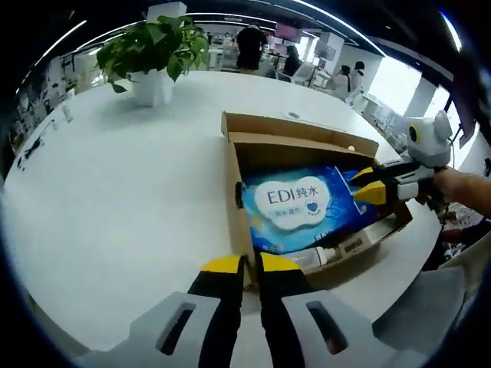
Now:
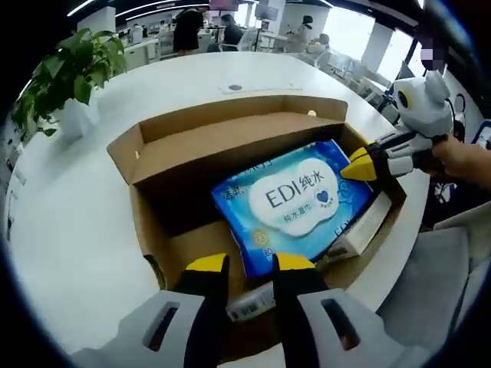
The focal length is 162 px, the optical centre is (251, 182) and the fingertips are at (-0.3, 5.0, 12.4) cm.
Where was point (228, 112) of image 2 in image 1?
[290, 130]
